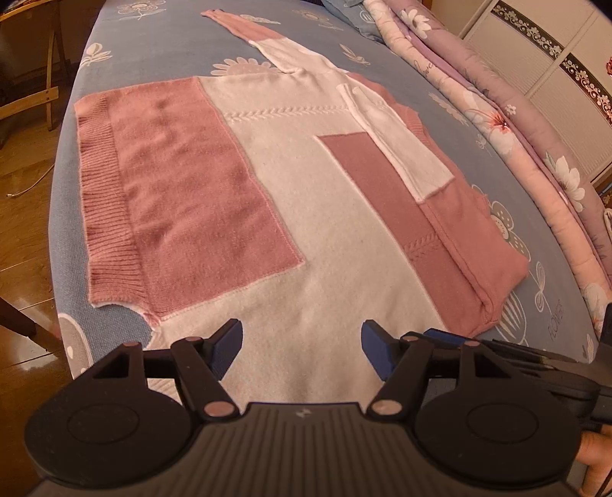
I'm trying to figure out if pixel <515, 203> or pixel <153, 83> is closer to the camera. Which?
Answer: pixel <153, 83>
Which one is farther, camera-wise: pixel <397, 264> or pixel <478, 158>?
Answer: pixel <478, 158>
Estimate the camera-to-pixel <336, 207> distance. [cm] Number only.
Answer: 27.0
